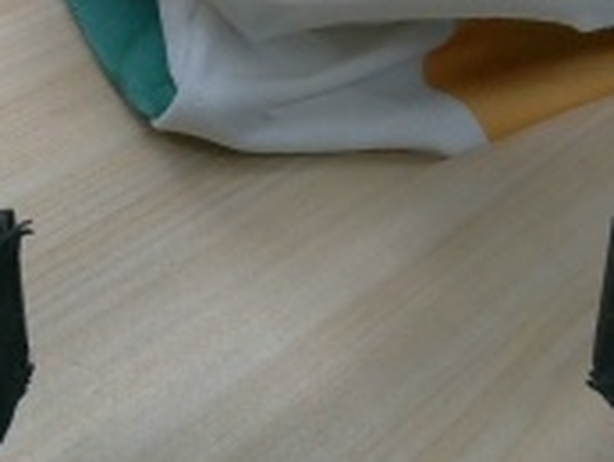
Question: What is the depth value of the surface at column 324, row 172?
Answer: roughly 16.6 cm

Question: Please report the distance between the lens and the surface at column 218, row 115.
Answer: roughly 14.9 cm

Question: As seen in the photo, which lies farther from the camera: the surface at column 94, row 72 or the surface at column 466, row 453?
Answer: the surface at column 94, row 72

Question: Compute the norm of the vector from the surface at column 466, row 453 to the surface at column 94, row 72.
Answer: roughly 11.1 cm

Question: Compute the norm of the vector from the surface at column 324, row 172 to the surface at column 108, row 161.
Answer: roughly 4.6 cm

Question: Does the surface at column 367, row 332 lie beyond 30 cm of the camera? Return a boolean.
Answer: false

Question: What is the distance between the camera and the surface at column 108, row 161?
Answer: roughly 15.8 cm

